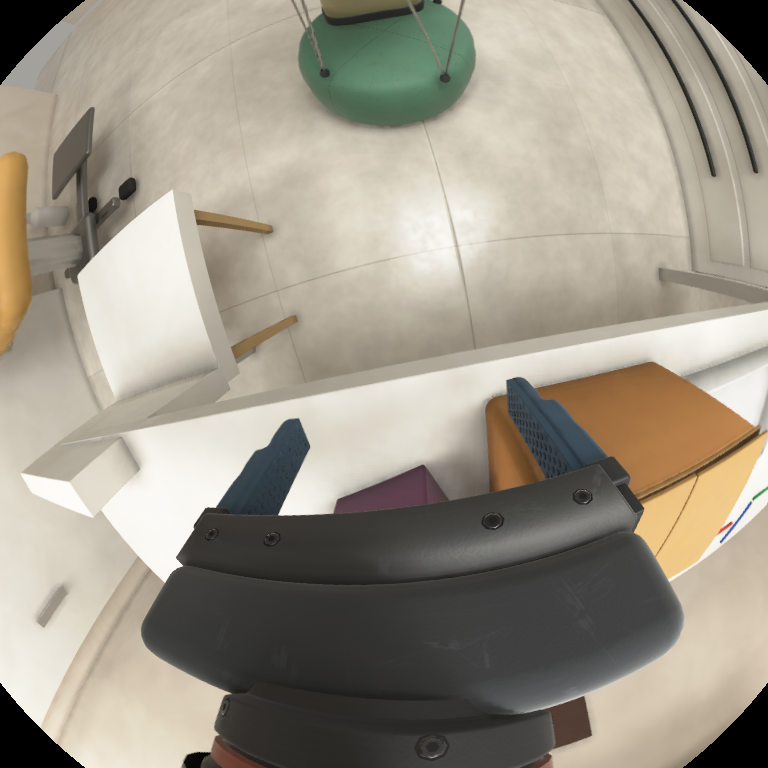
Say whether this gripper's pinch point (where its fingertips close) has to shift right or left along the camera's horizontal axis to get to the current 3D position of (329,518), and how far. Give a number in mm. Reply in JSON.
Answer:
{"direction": "left", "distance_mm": 23}

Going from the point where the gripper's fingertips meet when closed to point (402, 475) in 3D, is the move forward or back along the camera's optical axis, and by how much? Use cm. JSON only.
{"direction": "forward", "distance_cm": 7.9}

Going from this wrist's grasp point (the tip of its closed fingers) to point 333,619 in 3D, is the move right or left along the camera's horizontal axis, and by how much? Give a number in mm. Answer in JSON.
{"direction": "left", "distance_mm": 18}

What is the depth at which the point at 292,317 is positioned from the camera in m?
0.90

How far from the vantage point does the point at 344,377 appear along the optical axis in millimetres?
235

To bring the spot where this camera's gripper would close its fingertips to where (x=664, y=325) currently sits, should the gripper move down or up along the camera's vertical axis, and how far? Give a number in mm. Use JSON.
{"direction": "up", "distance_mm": 69}

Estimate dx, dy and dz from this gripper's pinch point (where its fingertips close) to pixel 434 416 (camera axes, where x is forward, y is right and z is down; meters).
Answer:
(0.061, 0.028, 0.007)

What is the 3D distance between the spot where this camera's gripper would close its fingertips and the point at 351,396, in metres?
0.07

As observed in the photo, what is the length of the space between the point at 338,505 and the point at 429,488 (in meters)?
0.09

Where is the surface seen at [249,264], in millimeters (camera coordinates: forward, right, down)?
(875, -460, -409)

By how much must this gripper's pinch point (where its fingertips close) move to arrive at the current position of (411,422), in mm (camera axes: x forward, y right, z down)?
(65, 11, 12)

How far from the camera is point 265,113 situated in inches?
25.52

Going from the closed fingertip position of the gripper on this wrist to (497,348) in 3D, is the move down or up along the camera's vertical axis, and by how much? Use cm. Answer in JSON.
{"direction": "up", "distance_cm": 4.4}

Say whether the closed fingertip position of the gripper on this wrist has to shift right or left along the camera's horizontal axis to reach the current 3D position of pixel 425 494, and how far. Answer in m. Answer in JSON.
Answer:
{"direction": "right", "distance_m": 0.020}

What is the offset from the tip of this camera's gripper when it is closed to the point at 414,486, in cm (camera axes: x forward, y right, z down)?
(5.9, 1.3, 6.0)

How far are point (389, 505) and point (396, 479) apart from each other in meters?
0.03

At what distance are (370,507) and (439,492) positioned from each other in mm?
58

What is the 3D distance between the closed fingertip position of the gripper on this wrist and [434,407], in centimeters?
6.4

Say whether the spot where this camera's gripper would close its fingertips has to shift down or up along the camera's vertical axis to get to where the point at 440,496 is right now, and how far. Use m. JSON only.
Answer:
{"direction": "down", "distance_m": 0.075}

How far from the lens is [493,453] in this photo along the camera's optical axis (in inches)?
7.58
